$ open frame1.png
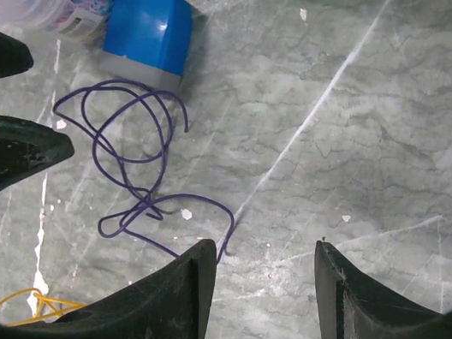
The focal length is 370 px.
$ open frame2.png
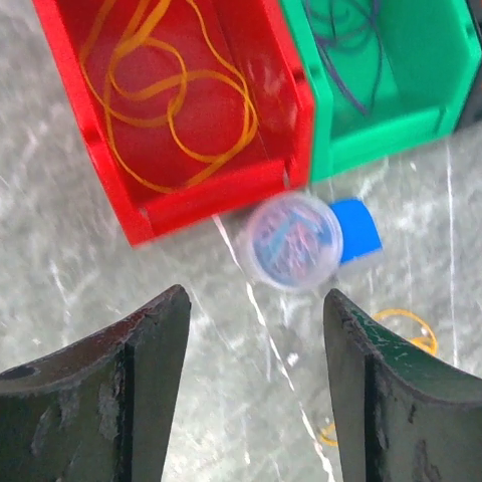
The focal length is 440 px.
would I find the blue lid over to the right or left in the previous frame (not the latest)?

Left.

